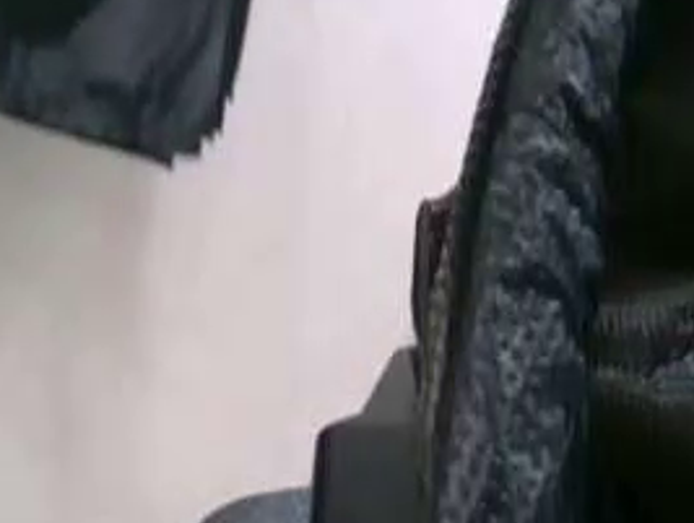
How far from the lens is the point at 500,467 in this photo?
9.3 centimetres

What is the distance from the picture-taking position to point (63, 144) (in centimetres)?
42.9

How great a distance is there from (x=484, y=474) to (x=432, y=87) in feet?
1.636

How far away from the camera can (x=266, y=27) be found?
19.04 inches

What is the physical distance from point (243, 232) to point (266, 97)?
0.197 feet

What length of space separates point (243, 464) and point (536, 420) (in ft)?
1.537

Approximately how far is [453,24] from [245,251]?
186 mm

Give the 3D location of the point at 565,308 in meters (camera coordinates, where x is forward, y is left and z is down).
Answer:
(0.099, -0.026, 0.004)

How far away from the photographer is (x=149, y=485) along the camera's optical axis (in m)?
0.503

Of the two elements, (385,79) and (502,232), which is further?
(385,79)

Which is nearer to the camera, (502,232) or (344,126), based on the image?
(502,232)

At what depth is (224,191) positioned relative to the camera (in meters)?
0.491

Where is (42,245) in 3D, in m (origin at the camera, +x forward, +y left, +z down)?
(0.430, 0.152, -0.005)

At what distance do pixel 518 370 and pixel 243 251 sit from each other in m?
0.420

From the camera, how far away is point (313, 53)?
508mm

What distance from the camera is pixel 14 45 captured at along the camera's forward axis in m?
0.343

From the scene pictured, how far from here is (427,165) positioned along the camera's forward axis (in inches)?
23.32

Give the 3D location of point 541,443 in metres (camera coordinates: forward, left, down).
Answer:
(0.093, -0.022, 0.015)

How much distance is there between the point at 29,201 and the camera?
16.58 inches

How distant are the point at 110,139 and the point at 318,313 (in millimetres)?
225
